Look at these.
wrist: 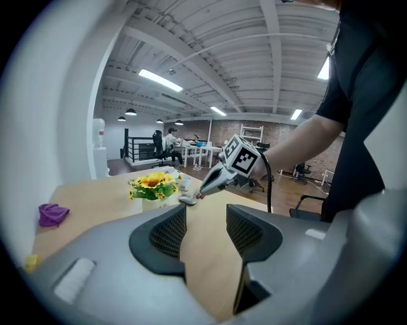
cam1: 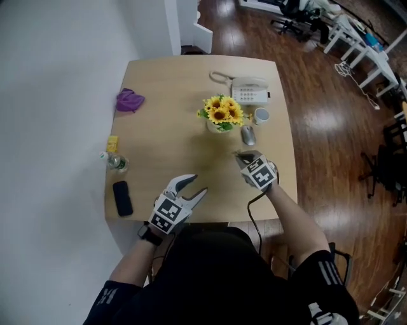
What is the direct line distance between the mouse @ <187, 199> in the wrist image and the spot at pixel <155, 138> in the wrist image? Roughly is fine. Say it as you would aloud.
Two hundred sixty-one centimetres
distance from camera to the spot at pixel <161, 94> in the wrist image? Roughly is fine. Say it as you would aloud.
Three hundred thirty-two centimetres
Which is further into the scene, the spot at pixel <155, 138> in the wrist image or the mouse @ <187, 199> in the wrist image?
The spot at pixel <155, 138> in the wrist image
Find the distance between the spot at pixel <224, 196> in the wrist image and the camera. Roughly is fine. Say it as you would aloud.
Fifty-seven centimetres
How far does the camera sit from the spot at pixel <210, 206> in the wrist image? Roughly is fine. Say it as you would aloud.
Forty-seven centimetres
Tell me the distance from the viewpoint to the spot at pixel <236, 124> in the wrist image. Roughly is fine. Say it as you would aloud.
Four hundred eighty-three centimetres
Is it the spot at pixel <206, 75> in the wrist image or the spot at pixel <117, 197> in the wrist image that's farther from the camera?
The spot at pixel <206, 75> in the wrist image
